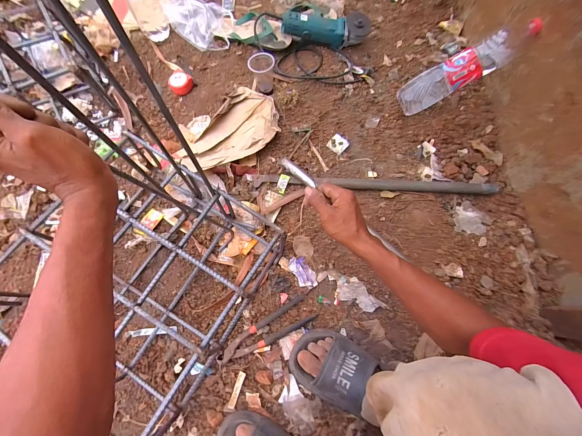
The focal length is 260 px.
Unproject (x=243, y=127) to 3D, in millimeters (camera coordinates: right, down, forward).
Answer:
(-131, -251, 709)

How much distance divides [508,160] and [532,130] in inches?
3.38

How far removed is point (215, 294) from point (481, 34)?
1049 millimetres

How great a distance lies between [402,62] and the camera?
2.662ft

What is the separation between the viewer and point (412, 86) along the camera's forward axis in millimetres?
712

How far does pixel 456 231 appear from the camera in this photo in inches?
24.71

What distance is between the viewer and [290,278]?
1.928 feet

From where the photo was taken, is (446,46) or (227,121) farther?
(446,46)

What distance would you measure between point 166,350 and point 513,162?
3.141ft

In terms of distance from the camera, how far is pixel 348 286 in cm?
57.2

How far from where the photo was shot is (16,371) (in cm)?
17.7

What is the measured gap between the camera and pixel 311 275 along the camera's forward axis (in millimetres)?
595

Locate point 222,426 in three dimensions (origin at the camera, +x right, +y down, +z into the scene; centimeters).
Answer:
(-12.7, 38.9, 48.0)

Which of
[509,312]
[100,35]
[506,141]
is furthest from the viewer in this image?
[100,35]

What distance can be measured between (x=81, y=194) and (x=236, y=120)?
540 millimetres

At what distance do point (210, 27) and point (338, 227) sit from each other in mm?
808

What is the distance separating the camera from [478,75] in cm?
64.8

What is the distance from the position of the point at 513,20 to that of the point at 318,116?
21.74 inches

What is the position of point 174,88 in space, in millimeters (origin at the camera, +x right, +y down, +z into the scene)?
(-334, -373, 738)

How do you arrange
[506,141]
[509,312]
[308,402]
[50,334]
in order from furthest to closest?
[506,141]
[509,312]
[308,402]
[50,334]

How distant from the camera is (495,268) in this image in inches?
23.08

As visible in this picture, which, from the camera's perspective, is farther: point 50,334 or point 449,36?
point 449,36

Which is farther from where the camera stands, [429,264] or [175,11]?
[175,11]
